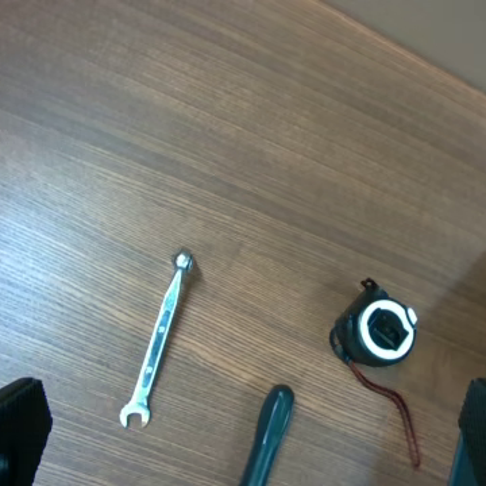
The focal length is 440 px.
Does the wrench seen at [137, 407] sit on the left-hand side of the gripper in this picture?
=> yes
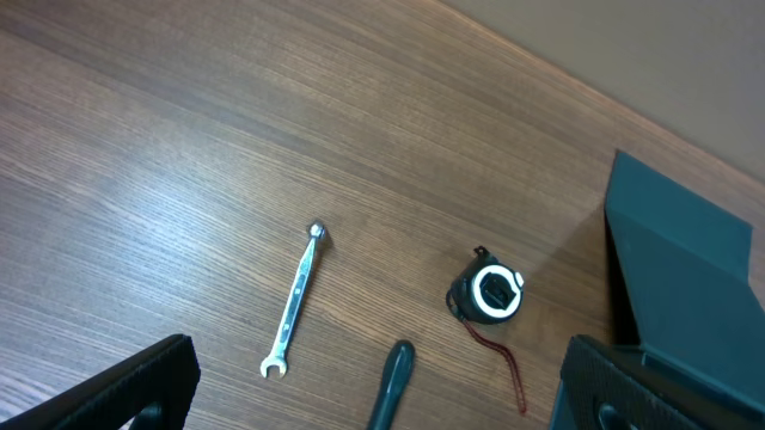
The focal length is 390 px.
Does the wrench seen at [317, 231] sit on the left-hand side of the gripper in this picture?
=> yes
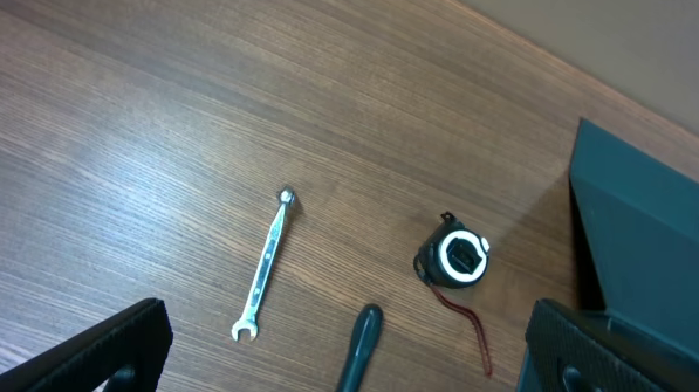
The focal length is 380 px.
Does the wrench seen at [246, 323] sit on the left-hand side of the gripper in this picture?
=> yes
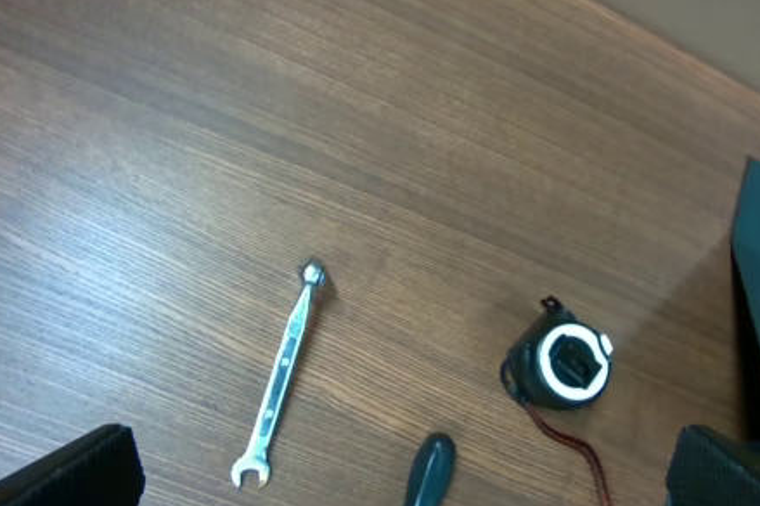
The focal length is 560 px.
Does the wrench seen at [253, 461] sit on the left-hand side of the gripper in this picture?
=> yes
